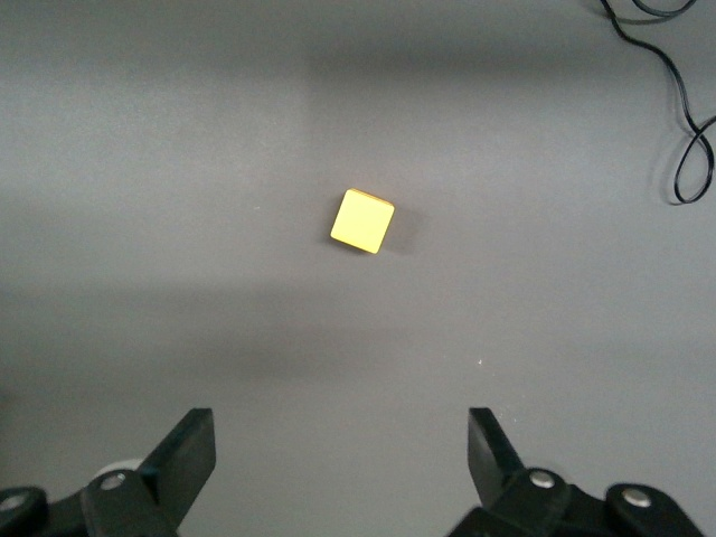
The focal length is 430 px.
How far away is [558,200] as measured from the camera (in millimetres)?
465

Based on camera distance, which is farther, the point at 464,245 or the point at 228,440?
the point at 228,440

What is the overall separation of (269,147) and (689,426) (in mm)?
589

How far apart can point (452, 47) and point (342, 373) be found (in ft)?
1.233

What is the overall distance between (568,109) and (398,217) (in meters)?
0.208

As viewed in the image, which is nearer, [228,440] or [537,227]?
[537,227]

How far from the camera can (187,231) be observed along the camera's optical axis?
0.486 m

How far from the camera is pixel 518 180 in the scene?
463 millimetres

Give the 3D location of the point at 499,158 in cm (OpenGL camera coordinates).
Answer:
(14.7, 11.9, -45.9)

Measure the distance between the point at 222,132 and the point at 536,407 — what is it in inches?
18.85

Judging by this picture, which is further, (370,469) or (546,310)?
(370,469)

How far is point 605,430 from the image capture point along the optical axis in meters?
0.518

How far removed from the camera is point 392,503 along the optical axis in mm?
549

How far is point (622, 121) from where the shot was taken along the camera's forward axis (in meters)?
0.447

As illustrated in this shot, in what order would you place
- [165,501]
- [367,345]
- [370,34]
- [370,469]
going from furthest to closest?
[370,469] → [367,345] → [370,34] → [165,501]

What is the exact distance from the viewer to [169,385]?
526 mm

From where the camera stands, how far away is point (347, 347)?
19.99 inches

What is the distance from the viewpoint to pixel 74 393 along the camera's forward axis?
532 millimetres

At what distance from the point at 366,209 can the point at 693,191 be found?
35.2 cm

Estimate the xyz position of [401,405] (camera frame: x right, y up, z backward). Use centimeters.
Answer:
(4.8, -16.3, -52.0)

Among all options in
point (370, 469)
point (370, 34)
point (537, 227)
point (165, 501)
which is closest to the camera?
point (165, 501)

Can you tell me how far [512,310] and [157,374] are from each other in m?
0.429

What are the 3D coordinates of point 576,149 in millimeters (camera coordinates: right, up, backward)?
(228, 128, -454)
